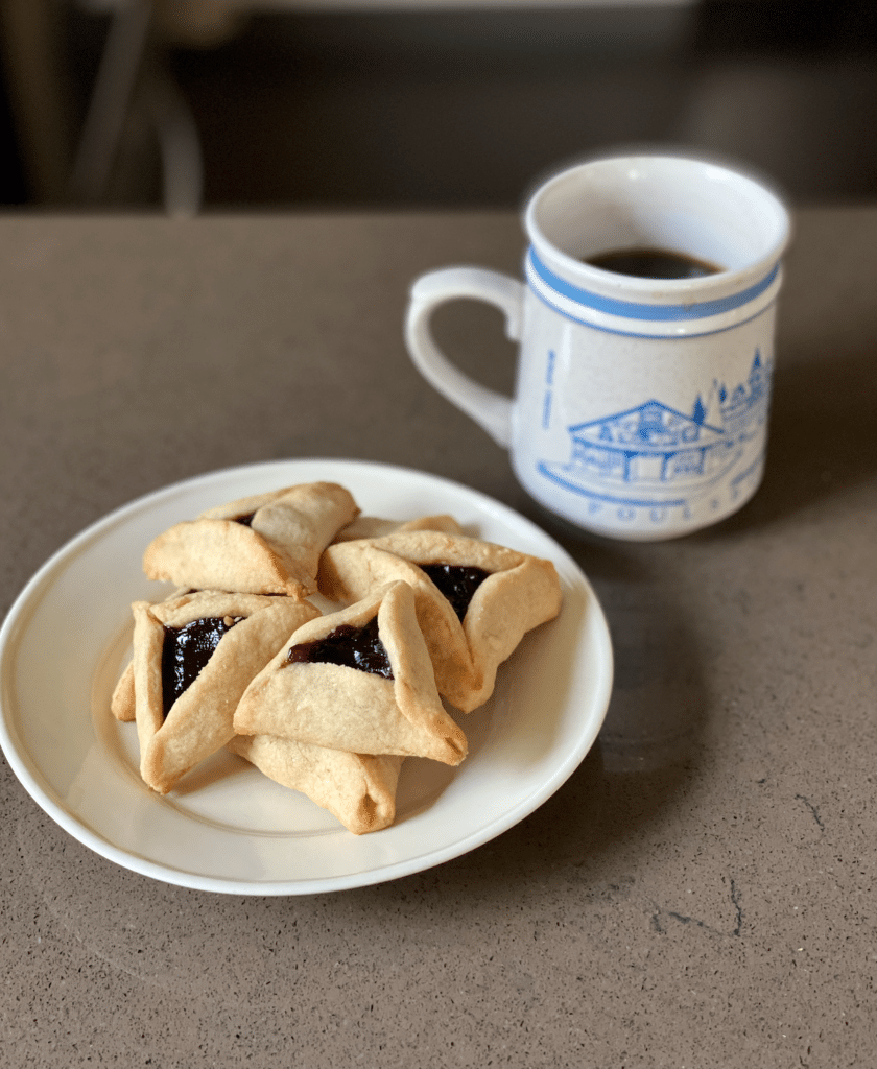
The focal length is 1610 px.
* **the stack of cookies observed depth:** 436 millimeters
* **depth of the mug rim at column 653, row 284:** 469 millimeters
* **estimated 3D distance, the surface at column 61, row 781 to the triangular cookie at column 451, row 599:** 120 millimeters
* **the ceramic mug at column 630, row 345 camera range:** 482 millimeters
